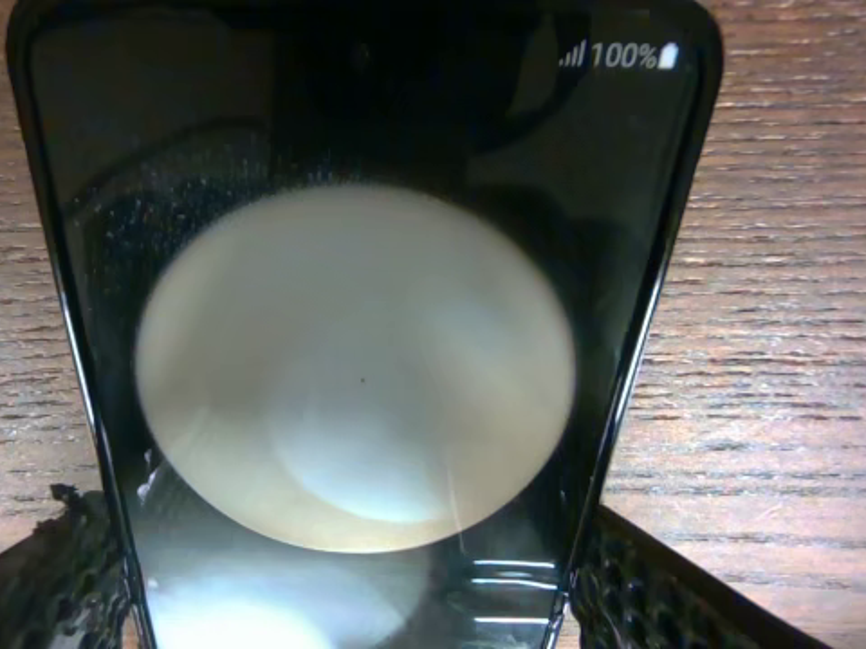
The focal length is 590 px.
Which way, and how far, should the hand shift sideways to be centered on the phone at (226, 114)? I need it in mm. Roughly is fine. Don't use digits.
Thirteen millimetres to the left.
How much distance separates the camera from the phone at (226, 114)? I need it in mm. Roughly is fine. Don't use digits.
Sixty millimetres.
